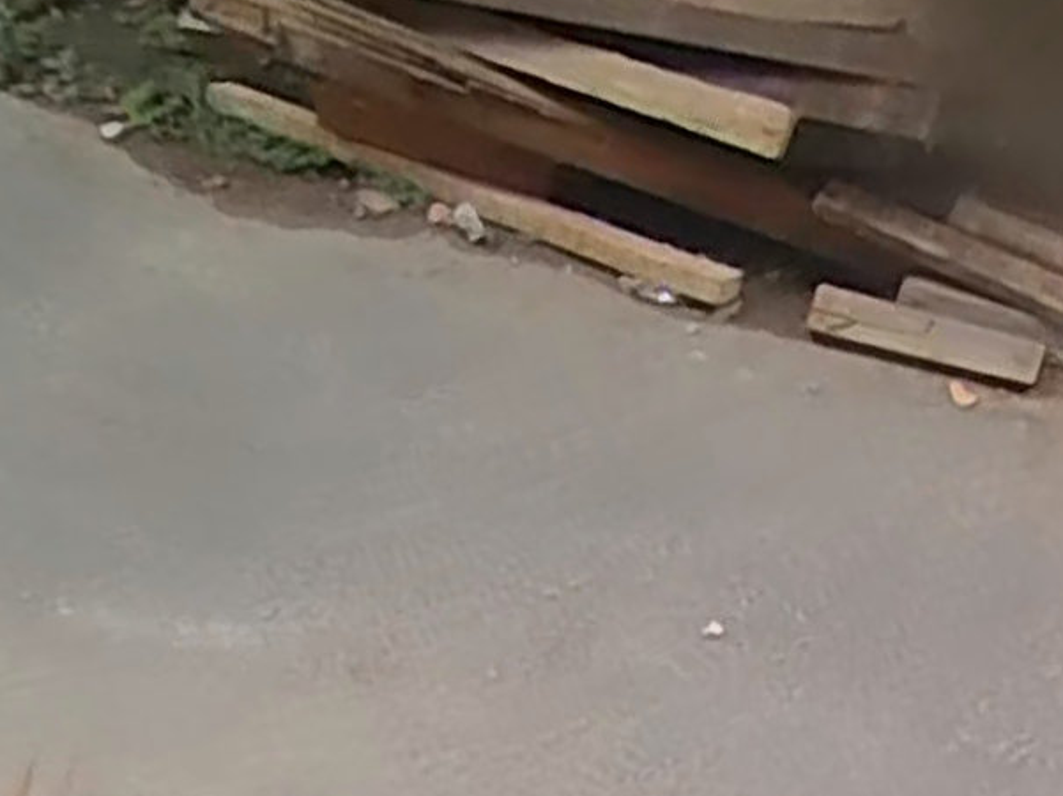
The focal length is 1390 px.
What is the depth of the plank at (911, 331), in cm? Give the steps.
Edge pixels: (808, 308), (1042, 369)
True size ≈ 27.7 cm
Apparent size = √((1042 − 808)² + (369 − 308)²) = 242 px
Depth = focal length × true size ÷ apparent size = 1390 × 27.7 ÷ 242 = 159.1 cm
